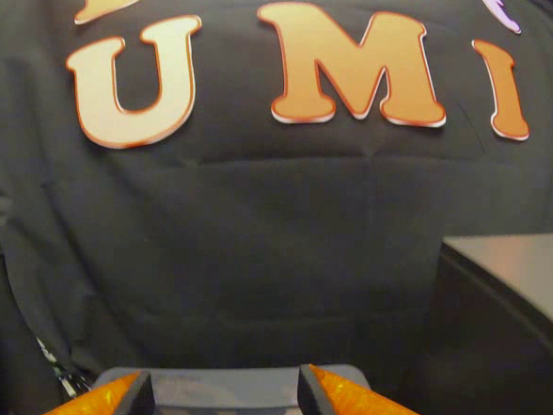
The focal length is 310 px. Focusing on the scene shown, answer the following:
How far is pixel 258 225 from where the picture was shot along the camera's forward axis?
2.027ft

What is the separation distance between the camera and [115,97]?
561 mm

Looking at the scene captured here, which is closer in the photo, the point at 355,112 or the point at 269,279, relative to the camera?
the point at 355,112

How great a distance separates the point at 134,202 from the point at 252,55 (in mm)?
432

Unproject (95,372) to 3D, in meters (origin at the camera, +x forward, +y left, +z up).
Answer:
(0.657, 0.518, -0.539)

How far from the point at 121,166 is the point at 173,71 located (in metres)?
0.258

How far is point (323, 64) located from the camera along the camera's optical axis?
1.815ft

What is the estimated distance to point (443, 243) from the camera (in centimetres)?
29.3

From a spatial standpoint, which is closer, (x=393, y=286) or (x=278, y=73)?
(x=278, y=73)

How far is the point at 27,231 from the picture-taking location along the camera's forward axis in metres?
0.570

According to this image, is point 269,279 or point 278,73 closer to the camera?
point 278,73

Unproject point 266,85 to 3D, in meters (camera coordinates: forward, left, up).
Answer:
(0.563, 0.010, 0.277)

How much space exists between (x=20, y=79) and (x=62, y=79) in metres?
0.145

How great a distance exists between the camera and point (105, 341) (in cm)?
68.9

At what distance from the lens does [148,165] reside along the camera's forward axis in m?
0.594

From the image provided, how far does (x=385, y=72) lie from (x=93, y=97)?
617 mm

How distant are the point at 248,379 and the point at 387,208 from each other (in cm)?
45.3

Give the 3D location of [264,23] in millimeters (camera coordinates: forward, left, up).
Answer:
(536, 4, 445)

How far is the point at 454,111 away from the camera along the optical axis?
1.882 ft

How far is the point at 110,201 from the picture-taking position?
0.614 metres

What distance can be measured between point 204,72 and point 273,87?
0.140 metres
